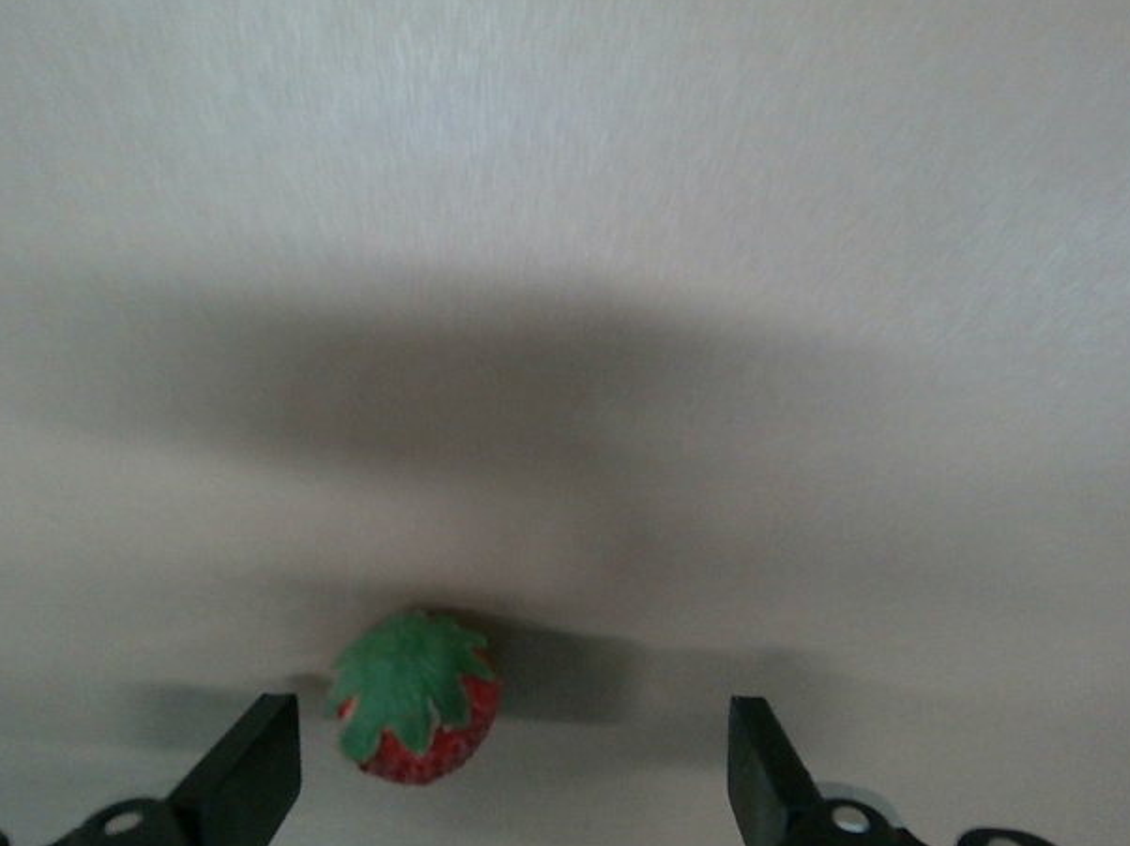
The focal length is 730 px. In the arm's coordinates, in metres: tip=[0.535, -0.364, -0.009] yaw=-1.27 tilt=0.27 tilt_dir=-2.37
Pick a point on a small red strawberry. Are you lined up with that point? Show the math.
Small red strawberry: at (415, 693)
Going straight down, the gripper lands at: (515, 712)
Offset right in the image ≈ -0.018 m
Offset up in the image ≈ 0.027 m
Image right, in the arm's axes = (cos(yaw), sin(yaw)) = (cos(-1.27), sin(-1.27)) = (0.296, -0.955)
Image up, in the arm's axes = (-sin(yaw), cos(yaw)) = (0.955, 0.296)
Move = offset right · image right + offset up · image up = -0.018 · (0.296, -0.955) + 0.027 · (0.955, 0.296) = (0.020, 0.025) m
Goal = tip + move = (0.535, -0.364) + (0.020, 0.025) = (0.555, -0.339) m
Length of the move = √(0.020² + 0.025²) = 0.032 m
Lined up (within 0.02 m)? 0.032 ≥ 0.02, so no
